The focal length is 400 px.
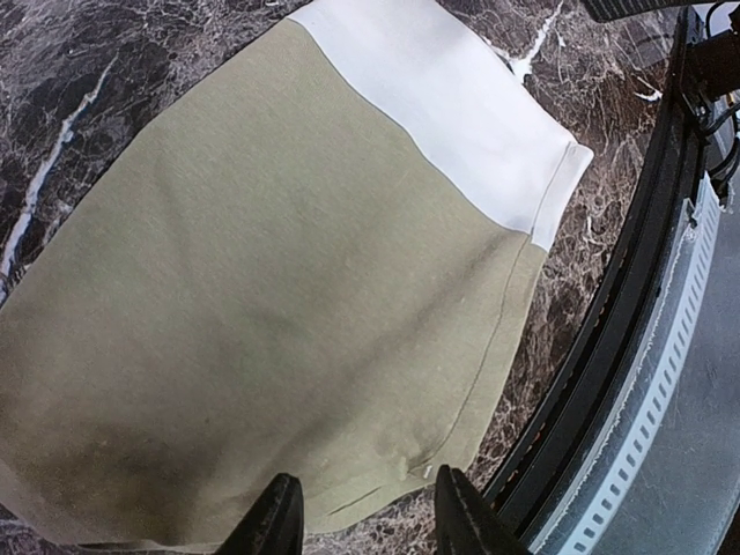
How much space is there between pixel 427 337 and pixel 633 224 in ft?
0.57

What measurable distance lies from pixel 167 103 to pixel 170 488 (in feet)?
0.46

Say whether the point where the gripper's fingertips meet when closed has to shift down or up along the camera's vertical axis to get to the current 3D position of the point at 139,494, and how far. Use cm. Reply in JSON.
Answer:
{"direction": "down", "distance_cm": 2.0}

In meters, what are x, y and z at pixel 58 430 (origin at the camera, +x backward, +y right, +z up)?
(-0.101, -0.102, -0.051)

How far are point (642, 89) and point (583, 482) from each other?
286 mm

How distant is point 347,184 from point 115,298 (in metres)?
0.09

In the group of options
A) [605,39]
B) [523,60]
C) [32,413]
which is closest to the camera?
[32,413]

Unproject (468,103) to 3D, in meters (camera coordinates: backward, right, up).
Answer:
(-0.164, 0.050, 0.080)

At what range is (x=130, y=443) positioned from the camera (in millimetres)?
112

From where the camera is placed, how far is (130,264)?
4.61 inches

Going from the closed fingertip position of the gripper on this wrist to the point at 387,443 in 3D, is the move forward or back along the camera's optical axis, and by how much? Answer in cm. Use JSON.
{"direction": "forward", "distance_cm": 5.2}

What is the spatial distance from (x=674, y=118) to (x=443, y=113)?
0.26 m

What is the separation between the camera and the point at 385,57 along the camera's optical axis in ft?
0.49

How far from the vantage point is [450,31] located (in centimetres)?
16.6

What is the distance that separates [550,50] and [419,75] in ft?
0.36

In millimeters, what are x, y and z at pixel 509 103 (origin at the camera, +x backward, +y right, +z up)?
(-174, 74, 87)

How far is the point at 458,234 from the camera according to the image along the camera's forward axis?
15.6 centimetres

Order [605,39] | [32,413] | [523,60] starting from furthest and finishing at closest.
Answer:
[605,39], [523,60], [32,413]

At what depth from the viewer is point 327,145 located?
13.9 centimetres

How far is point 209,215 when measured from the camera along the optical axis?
0.13 m

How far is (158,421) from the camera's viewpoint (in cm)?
11.8

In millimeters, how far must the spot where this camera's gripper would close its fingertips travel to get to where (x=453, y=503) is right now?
27

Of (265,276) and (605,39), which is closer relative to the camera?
(265,276)

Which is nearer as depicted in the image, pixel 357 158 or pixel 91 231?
pixel 91 231

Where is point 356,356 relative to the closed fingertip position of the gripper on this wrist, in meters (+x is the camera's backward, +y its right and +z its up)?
(-0.050, -0.004, 0.026)

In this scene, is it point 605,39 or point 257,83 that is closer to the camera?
point 257,83

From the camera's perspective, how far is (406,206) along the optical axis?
15.0 cm
